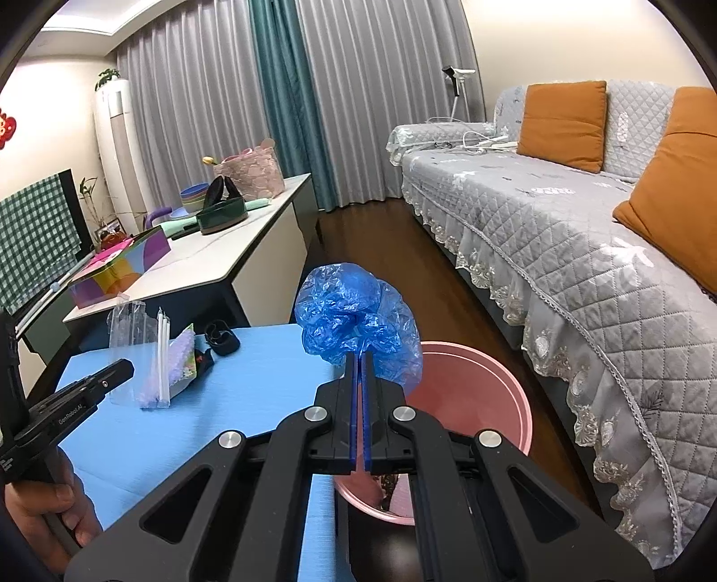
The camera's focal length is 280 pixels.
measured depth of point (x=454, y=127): 54.9 inches.
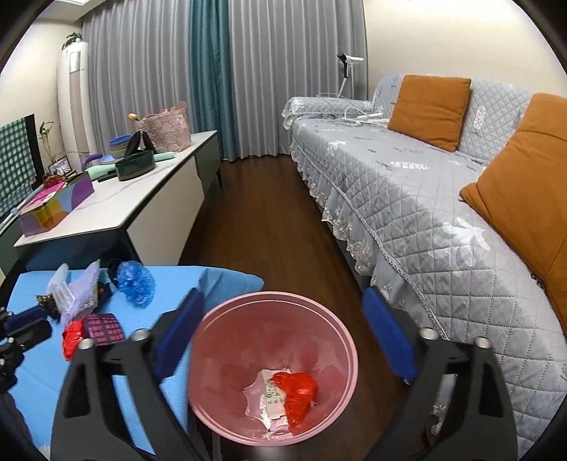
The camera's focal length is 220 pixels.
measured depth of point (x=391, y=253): 15.8 inches.
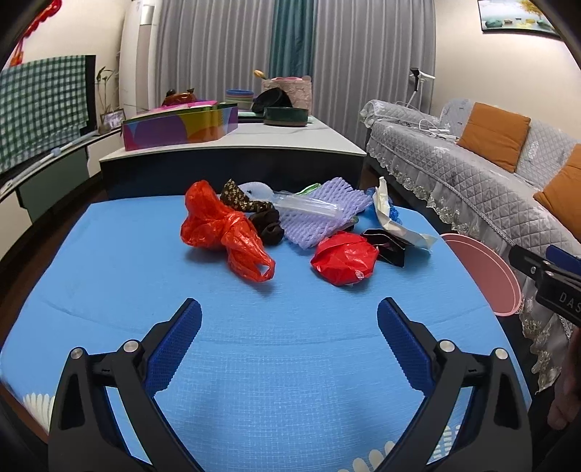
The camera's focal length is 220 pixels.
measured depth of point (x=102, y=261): 9.5 inches.
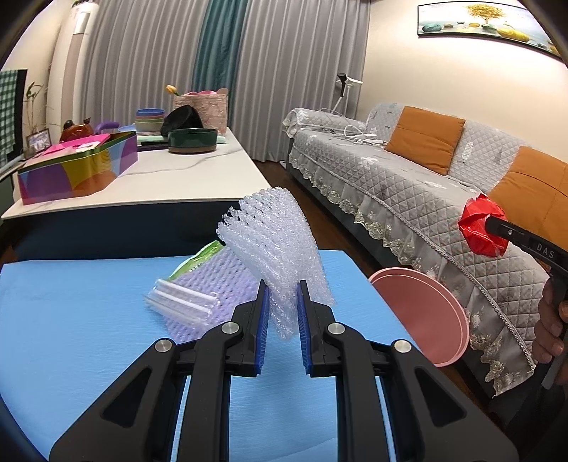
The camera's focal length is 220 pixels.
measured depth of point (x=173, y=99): 25.3 inches.
